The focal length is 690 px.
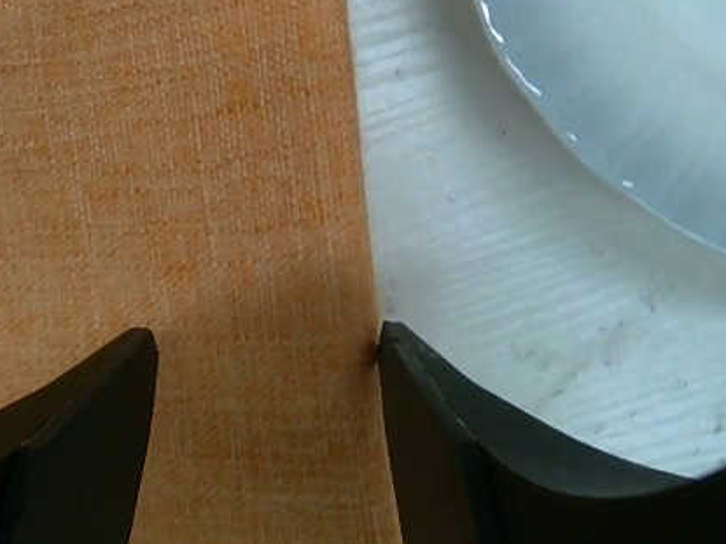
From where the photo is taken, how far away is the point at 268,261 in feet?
0.532

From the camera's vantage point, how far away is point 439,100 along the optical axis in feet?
0.553

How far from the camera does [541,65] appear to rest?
0.477 ft

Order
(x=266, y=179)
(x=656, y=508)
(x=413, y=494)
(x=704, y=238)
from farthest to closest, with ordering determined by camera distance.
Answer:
1. (x=266, y=179)
2. (x=704, y=238)
3. (x=413, y=494)
4. (x=656, y=508)

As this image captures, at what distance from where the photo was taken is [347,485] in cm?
16.7

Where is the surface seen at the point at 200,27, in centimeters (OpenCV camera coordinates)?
(-3.8, -5.7, 15.7)

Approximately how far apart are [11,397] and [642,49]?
171 millimetres

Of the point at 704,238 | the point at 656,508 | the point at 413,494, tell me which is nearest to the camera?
the point at 656,508

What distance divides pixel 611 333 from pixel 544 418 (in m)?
0.026

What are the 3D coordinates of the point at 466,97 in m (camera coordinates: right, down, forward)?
(0.024, -0.042, 0.168)

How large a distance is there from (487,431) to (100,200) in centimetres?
11.4

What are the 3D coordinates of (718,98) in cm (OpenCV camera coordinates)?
(7.7, -3.8, 15.7)

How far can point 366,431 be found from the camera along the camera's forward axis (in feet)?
0.544

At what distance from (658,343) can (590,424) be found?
25mm

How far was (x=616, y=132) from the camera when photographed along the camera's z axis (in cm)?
14.6

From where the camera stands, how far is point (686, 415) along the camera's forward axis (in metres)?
0.176

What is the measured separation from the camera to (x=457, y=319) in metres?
0.174

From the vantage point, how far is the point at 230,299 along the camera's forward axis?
0.535ft

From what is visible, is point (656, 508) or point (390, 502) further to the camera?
point (390, 502)

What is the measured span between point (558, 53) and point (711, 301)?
2.85 inches

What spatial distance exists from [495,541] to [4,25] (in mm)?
160

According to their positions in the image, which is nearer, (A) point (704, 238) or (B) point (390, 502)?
(A) point (704, 238)

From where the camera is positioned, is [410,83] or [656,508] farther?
[410,83]
